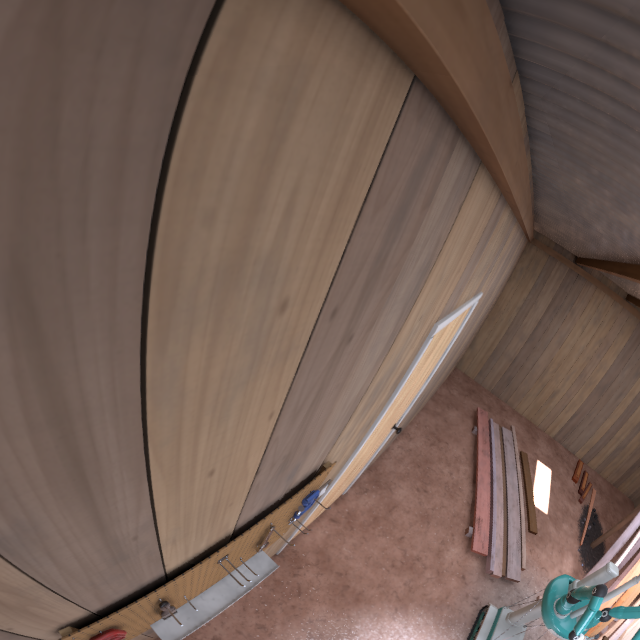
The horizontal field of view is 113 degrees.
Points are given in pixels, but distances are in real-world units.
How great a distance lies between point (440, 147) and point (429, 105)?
0.081m

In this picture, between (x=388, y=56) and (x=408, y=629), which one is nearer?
(x=388, y=56)

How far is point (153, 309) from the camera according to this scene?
18.6 cm

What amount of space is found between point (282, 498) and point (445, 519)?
8.694 feet

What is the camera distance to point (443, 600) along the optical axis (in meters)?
1.824

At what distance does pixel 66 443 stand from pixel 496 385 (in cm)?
587.9

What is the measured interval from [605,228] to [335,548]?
9.097ft

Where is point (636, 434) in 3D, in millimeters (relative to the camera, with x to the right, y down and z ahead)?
(5330, 1928, 3376)

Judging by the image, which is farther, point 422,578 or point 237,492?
point 422,578

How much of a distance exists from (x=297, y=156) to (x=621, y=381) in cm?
597.4

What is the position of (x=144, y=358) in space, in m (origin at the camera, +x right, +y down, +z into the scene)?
(-0.122, 0.027, 0.203)

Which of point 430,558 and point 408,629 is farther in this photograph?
point 430,558

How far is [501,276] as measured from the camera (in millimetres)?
2577

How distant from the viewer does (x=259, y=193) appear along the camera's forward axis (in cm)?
19.9

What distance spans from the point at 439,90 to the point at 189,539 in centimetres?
74.7

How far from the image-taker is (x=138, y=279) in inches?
6.55

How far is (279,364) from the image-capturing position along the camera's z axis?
353mm

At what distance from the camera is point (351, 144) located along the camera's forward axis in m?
0.235

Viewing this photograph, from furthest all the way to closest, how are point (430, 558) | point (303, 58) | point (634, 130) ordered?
point (430, 558) → point (634, 130) → point (303, 58)

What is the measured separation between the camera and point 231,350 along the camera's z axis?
27.3 cm

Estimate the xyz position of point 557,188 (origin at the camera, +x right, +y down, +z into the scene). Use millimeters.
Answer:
(1078, -597, 1119)

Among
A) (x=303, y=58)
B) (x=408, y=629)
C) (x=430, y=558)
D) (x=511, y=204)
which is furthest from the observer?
(x=430, y=558)

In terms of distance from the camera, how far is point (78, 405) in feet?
0.560
